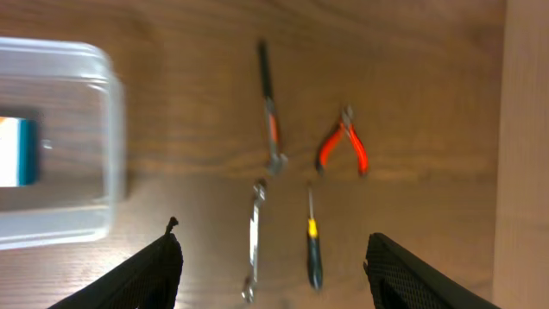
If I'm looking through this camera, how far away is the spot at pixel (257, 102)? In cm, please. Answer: About 39.8 centimetres.
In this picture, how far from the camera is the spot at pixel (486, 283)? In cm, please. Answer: Around 50.8 centimetres.
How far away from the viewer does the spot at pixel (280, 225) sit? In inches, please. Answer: About 16.1 inches.
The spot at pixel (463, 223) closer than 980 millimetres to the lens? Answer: yes
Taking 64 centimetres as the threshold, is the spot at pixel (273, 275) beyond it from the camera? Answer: no
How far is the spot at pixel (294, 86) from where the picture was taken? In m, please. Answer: The spot at pixel (294, 86) sits about 0.411 metres away.
